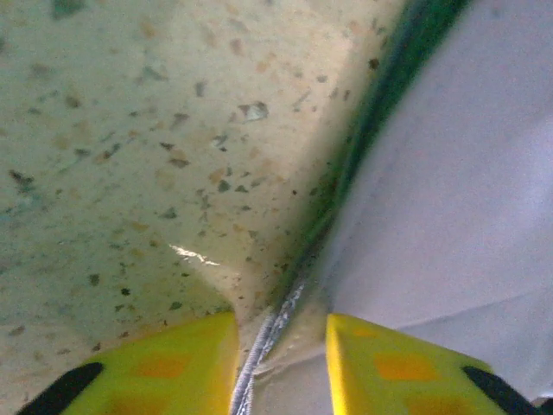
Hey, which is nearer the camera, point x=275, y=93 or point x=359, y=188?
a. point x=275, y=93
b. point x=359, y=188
a.
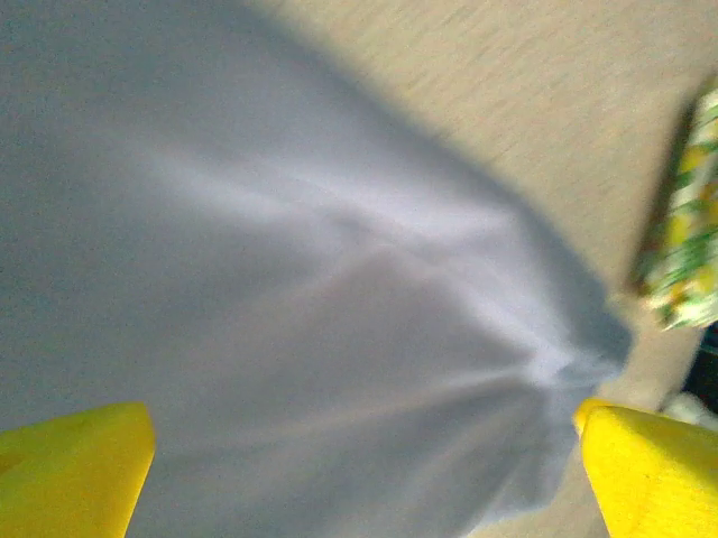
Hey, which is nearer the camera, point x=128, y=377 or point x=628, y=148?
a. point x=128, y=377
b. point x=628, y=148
a.
